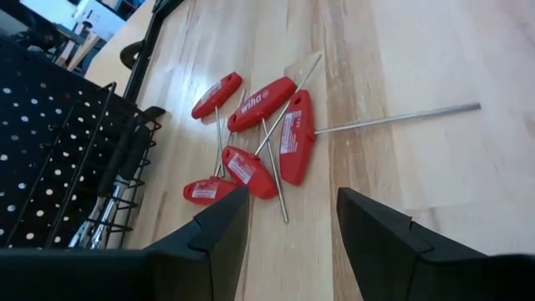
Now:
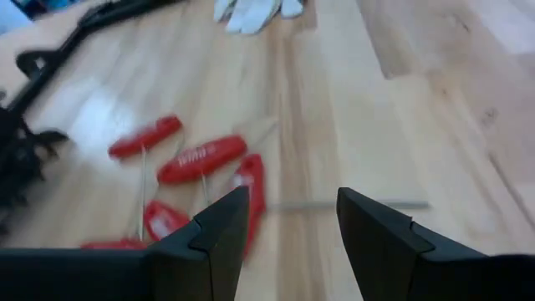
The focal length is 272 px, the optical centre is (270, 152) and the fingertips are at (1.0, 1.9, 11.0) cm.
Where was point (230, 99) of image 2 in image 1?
[279, 45]
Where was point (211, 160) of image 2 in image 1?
[267, 104]
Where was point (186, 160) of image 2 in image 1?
[247, 109]
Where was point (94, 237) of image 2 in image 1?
[193, 179]
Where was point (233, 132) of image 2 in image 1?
[284, 74]
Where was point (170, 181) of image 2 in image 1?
[237, 128]
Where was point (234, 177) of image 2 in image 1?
[286, 114]
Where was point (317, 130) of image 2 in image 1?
[361, 51]
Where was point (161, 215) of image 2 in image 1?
[234, 156]
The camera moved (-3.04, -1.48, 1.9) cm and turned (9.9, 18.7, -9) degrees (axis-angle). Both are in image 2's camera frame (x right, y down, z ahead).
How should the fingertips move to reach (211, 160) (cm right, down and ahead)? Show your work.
Match in image 1: (267, 104)
Lens distortion: small
Corrected for the turn = (267, 104) rotated by (-9.9, -18.7, 9) degrees = (180, 143)
Disparity in x = 180 - 211 = -31 px
Pixels from centre = 180 - 270 = -90 px
Depth = (focal length * move right - pixels from centre * move ahead) / disparity = (272 * (-3.04) - (-90) * 1.9) / (-31) = (-826.88 - (-171)) / (-31) = -655.88 / (-31) = 21.2 cm
Right of the camera = (x - centre x) * depth / focal length = (211 - 270) * 21.2 / 272 = -4.6 cm
Down from the camera = (y - centre y) * depth / focal length = (160 - 152) * 21.2 / 272 = 0.6 cm
From the fingertips = (right, down, depth) - fingertips = (-4.6, 0.6, 21.2) - (1.0, 1.9, 11.0) = (-5.6, -1.3, 10.2) cm
Would closing now pinch that exact spot? no
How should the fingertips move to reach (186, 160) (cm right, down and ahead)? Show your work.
Match in image 1: (247, 109)
Lens distortion: small
Corrected for the turn = (247, 109) rotated by (-9.9, -18.7, 9) degrees = (157, 144)
Disparity in x = 157 - 186 = -29 px
Pixels from centre = 157 - 270 = -113 px
Depth = (focal length * move right - pixels from centre * move ahead) / disparity = (272 * (-3.04) - (-113) * 1.9) / (-29) = (-826.88 - (-214.7)) / (-29) = -612.18 / (-29) = 21.1 cm
Right of the camera = (x - centre x) * depth / focal length = (186 - 270) * 21.1 / 272 = -6.5 cm
Down from the camera = (y - centre y) * depth / focal length = (160 - 152) * 21.1 / 272 = 0.6 cm
From the fingertips = (right, down, depth) - fingertips = (-6.5, 0.6, 21.1) - (1.0, 1.9, 11.0) = (-7.5, -1.3, 10.1) cm
Would closing now pinch that exact spot? no
